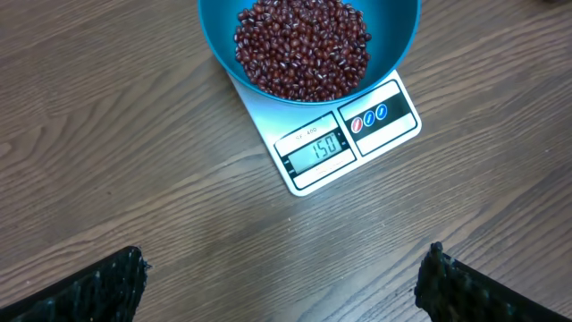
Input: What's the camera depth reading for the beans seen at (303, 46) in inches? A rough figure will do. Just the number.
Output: 10
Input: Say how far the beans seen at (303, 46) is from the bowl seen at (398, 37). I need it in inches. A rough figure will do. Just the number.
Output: 3
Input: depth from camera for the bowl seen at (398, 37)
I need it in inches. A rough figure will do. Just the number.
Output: 9
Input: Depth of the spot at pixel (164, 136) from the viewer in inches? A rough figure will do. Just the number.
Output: 12
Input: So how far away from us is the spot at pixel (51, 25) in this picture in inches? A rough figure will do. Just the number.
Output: 13
